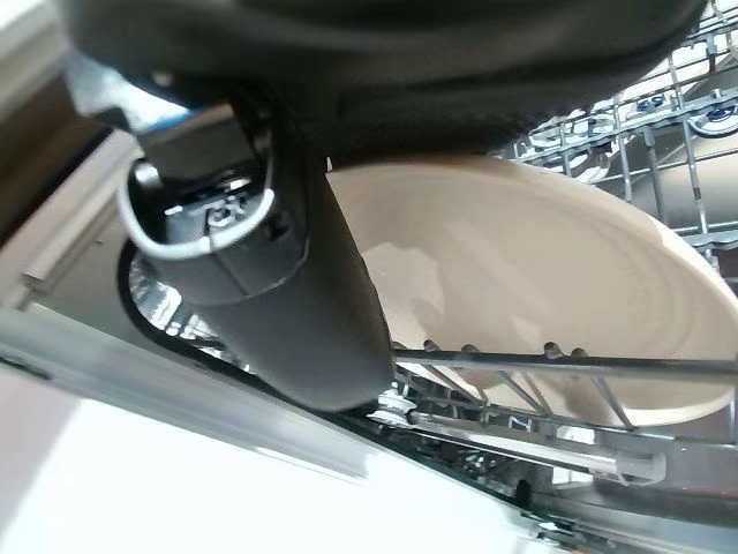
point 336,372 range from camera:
0.08 m
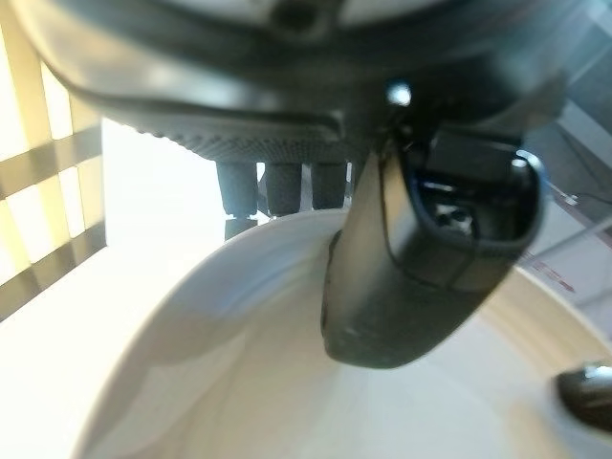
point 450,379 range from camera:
0.12 m
